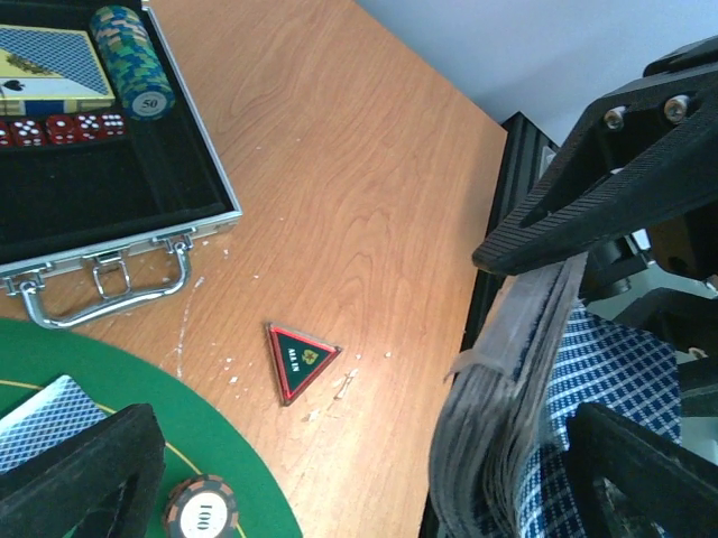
Which is the closer of the two, the spot at pixel (194, 424) or the spot at pixel (246, 95)?
A: the spot at pixel (246, 95) B: the spot at pixel (194, 424)
B: the spot at pixel (194, 424)
Which is nearest the camera out of the spot at pixel (429, 166) and the spot at pixel (352, 240)?
A: the spot at pixel (352, 240) B: the spot at pixel (429, 166)
A: the spot at pixel (352, 240)
Now determine: the spot at pixel (682, 376) or the spot at pixel (333, 333), which is farther from the camera?
A: the spot at pixel (682, 376) B: the spot at pixel (333, 333)
B: the spot at pixel (333, 333)
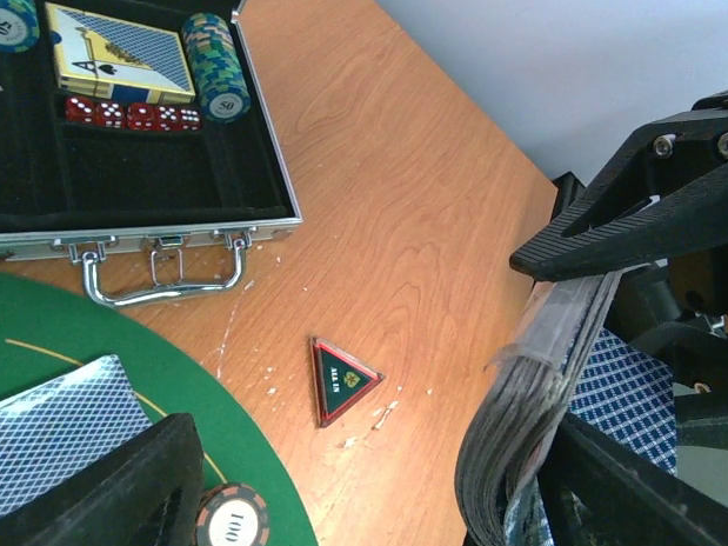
Which is the closer of the two, the spot at pixel (146, 87) or the spot at pixel (643, 510)?
A: the spot at pixel (146, 87) B: the spot at pixel (643, 510)
B: the spot at pixel (643, 510)
Which is nearest the camera out of the spot at pixel (82, 53) and the spot at pixel (468, 514)?
A: the spot at pixel (468, 514) B: the spot at pixel (82, 53)
A: the spot at pixel (468, 514)
Now determine: the spot at pixel (294, 164) or the spot at pixel (712, 266), which is farther from the camera?
A: the spot at pixel (712, 266) B: the spot at pixel (294, 164)
B: the spot at pixel (294, 164)
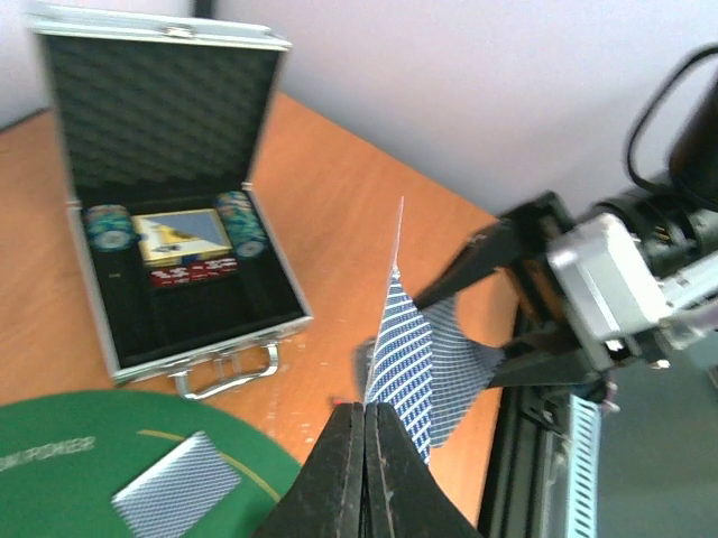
Which is the closer of the two, the spot at pixel (488, 139) or the spot at pixel (526, 287)?
A: the spot at pixel (526, 287) B: the spot at pixel (488, 139)
A: the spot at pixel (526, 287)
